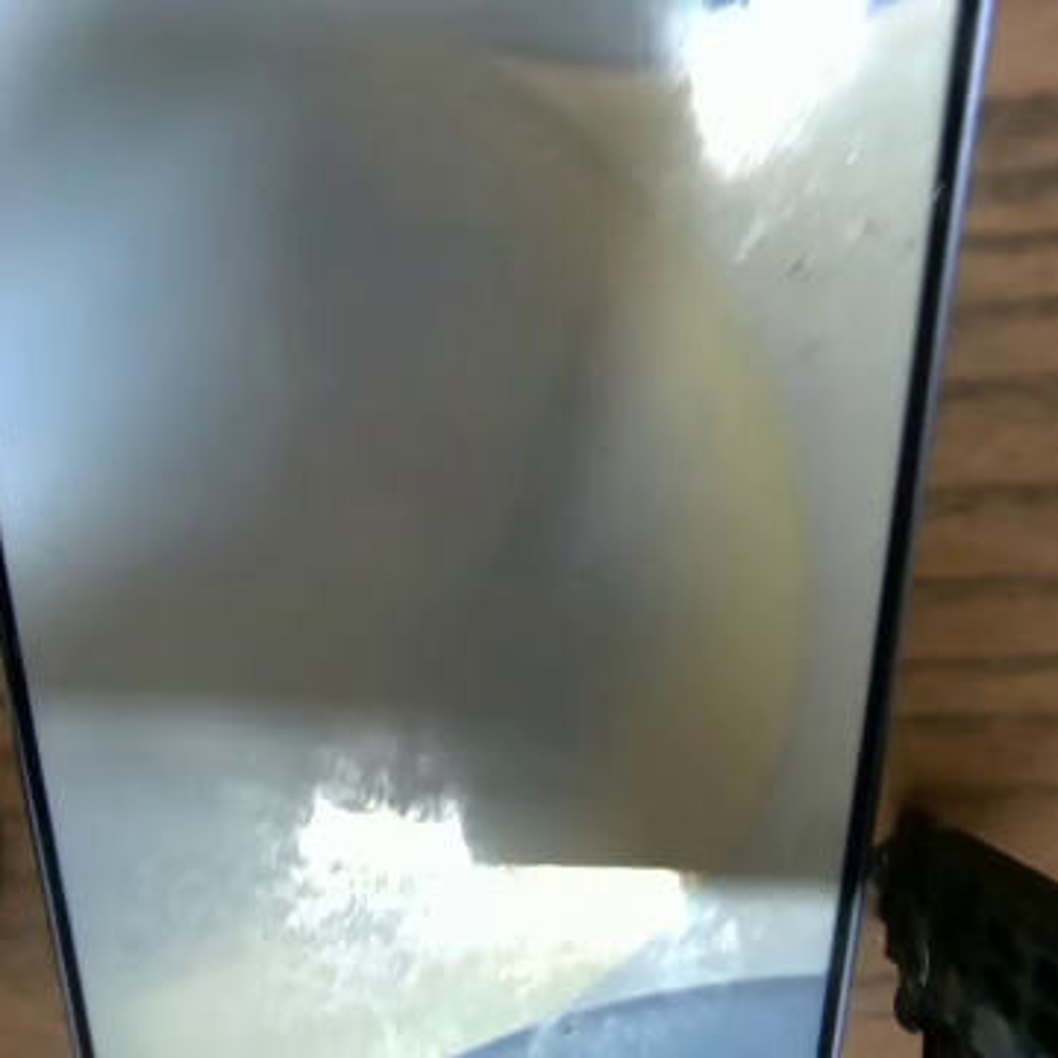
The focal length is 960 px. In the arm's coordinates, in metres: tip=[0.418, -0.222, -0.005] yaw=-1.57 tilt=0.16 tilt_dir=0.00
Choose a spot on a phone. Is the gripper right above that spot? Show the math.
Phone: at (448, 283)
Going straight down, the gripper lands at: (436, 866)
Gap right in the picture ≈ 0.001 m
Gap up in the picture ≈ 0.056 m
Picture right, in the arm's axes = (cos(yaw), sin(yaw)) = (cos(-1.57), sin(-1.57)) = (0.001, -1.000)
Picture up, in the arm's axes = (-sin(yaw), cos(yaw)) = (1.000, 0.001)
Move = gap right × picture right + gap up × picture up = 0.001 × (0.001, -1.000) + 0.056 × (1.000, 0.001) = (0.056, -0.001) m
New position = tip + move = (0.418, -0.222) + (0.056, -0.001) = (0.474, -0.223) m
Length of the move = √(0.056² + (-0.001)²) = 0.056 m
Lined up (within 0.02 m)? 0.056 ≥ 0.02, so no
